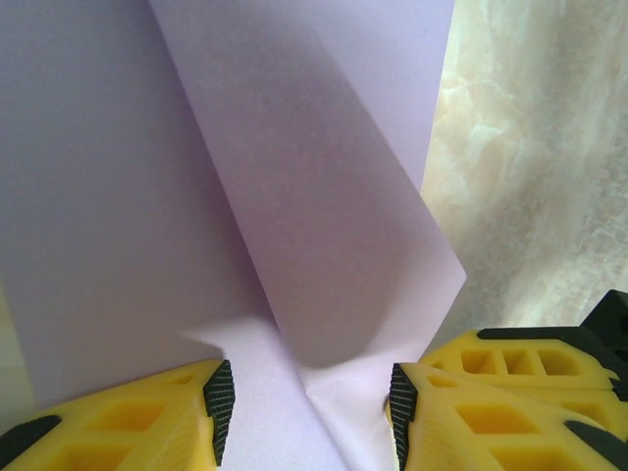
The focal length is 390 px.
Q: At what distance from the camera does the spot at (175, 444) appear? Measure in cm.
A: 6.3
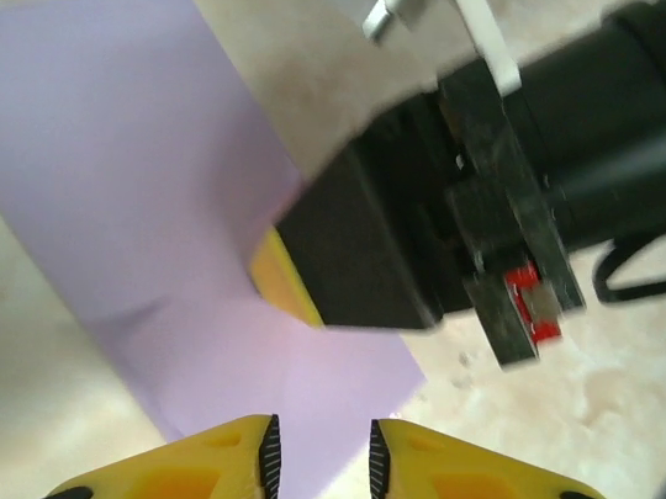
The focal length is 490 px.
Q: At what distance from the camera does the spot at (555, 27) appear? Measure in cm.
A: 29.5
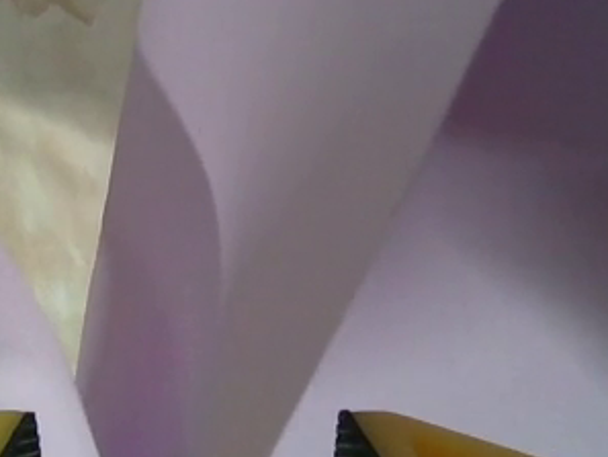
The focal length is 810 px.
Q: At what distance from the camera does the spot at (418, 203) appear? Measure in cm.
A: 12.0
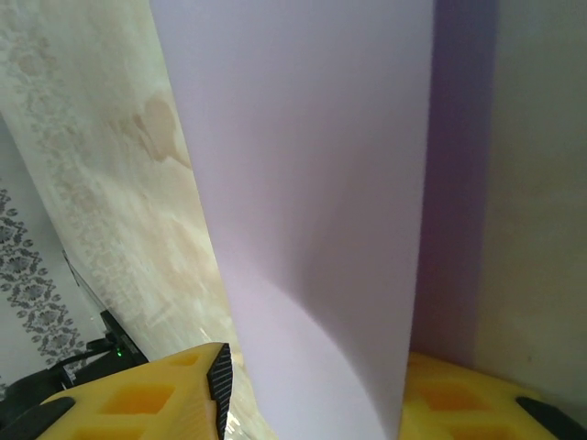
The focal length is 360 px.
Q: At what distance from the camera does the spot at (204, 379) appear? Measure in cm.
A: 7.2
